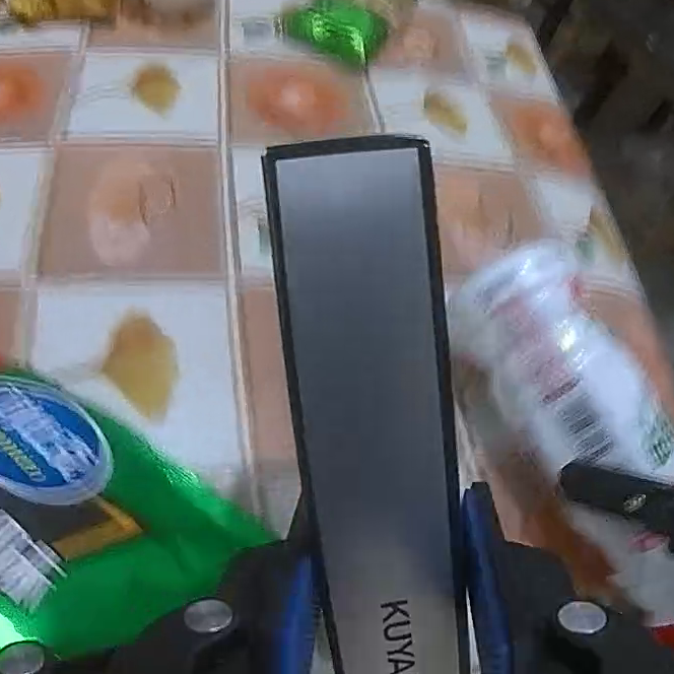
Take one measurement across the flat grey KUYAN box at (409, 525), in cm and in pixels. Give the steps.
Real size ≈ 2.4 cm
Endpoints: (315, 536), (461, 520)
Size in the image = √((461 - 315)² + (536 - 520)²) = 147 px
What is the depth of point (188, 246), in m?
0.296
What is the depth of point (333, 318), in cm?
8.8
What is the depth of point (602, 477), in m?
0.232
